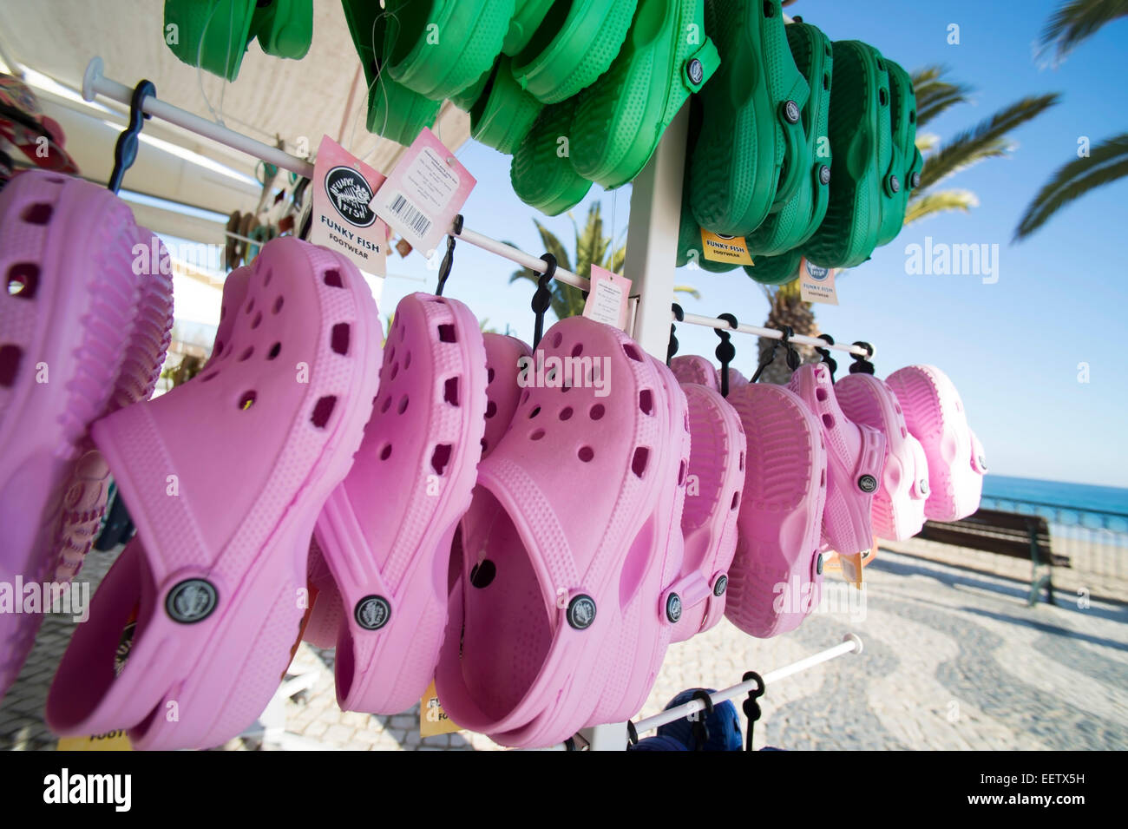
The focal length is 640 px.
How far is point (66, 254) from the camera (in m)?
0.332
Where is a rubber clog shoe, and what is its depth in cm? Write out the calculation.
Position in the image: (222, 512)
Endpoints: (132, 742), (331, 255)
Apparent span = sqrt((331 - 132)^2 + (742 - 255)^2) = 526 px
True span: about 28.7 cm
Distance from the camera = focal length * true span / apparent span = 640 * 28.7 / 526 = 34.9 cm
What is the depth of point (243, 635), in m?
0.346
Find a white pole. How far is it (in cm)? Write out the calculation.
Position in the image: (188, 121)
Endpoints: (82, 75), (312, 173)
Apparent span = sqrt((312 - 82)^2 + (173 - 75)^2) = 250 px
True span: about 17.3 cm
Distance from the camera = focal length * true span / apparent span = 640 * 17.3 / 250 = 44.3 cm
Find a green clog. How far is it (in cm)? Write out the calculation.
Position in the image: (813, 151)
Endpoints: (786, 251), (820, 32)
Apparent span = sqrt((820 - 786)^2 + (251 - 32)^2) = 222 px
True span: about 23.1 cm
Distance from the camera = focal length * true span / apparent span = 640 * 23.1 / 222 = 66.6 cm
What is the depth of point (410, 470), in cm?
39.9
